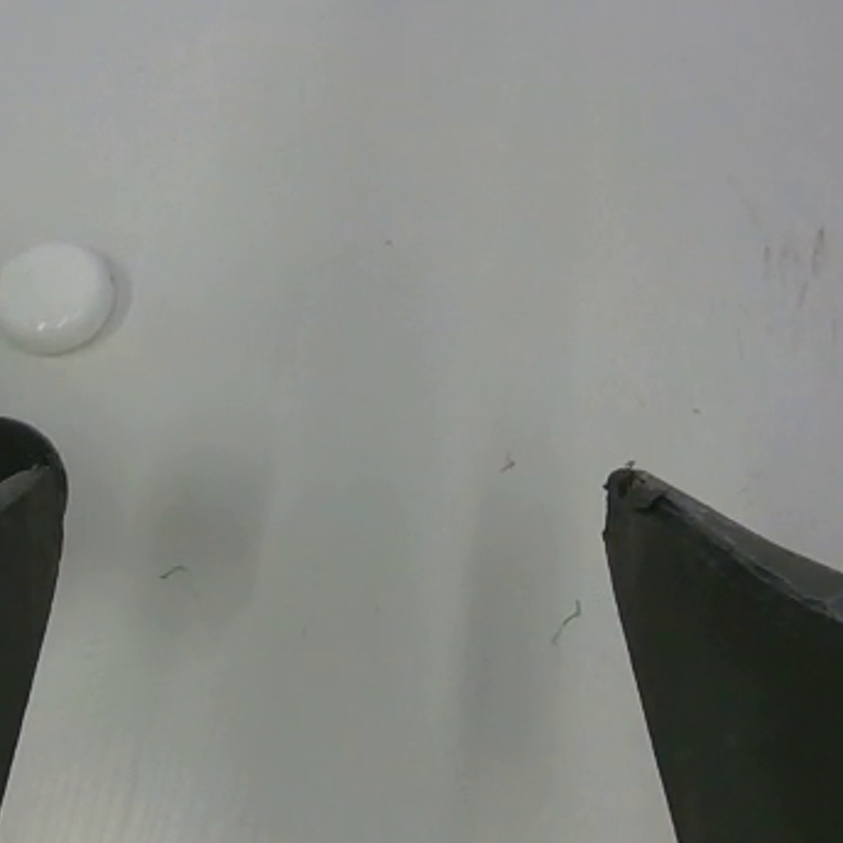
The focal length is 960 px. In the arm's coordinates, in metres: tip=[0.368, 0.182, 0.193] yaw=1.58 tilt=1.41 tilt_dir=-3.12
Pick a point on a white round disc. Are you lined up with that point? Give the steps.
White round disc: pixel (52, 302)
Spot straight below the gripper: (397, 711)
Offset right in the picture ≈ -0.129 m
Offset up in the picture ≈ 0.153 m
Picture right, in the arm's axes = (cos(yaw), sin(yaw)) = (cos(1.58), sin(1.58)) = (-0.009, 1.000)
Picture up, in the arm's axes = (-sin(yaw), cos(yaw)) = (-1.000, -0.009)
Move = offset right * picture right + offset up * picture up = -0.129 * (-0.009, 1.000) + 0.153 * (-1.000, -0.009) = (-0.152, -0.130) m
Goal = tip + move = (0.368, 0.182) + (-0.152, -0.130) = (0.216, 0.052) m
Distance to move = sqrt((-0.152)^2 + (-0.130)^2) = 0.200 m
Lined up (within 0.02 m)? 0.200 >= 0.02, so no
